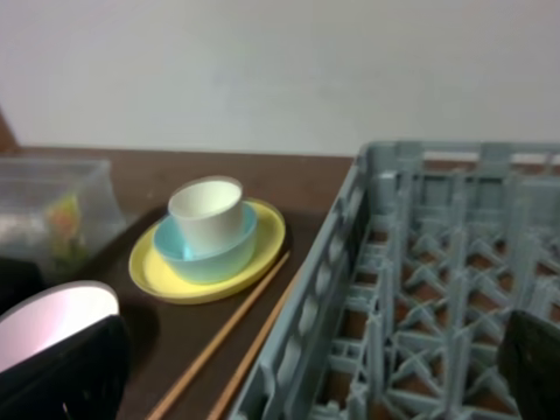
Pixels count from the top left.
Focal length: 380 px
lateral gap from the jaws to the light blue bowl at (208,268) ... left 107 millimeters
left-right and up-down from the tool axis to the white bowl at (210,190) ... left 113 millimeters, down 87 millimeters
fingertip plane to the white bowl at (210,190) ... 322 millimeters
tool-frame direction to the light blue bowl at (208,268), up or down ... down
